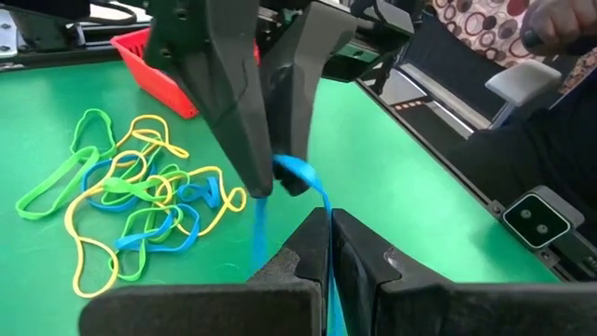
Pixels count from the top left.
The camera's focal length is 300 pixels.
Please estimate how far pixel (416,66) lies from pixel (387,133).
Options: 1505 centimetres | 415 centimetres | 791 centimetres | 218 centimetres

218 centimetres

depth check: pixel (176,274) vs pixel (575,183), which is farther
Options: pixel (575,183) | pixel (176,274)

pixel (575,183)

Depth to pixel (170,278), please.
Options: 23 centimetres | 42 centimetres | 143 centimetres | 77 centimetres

23 centimetres

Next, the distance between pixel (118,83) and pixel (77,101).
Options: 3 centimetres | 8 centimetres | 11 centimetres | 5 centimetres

5 centimetres

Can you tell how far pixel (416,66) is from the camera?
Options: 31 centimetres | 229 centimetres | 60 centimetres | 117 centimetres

229 centimetres

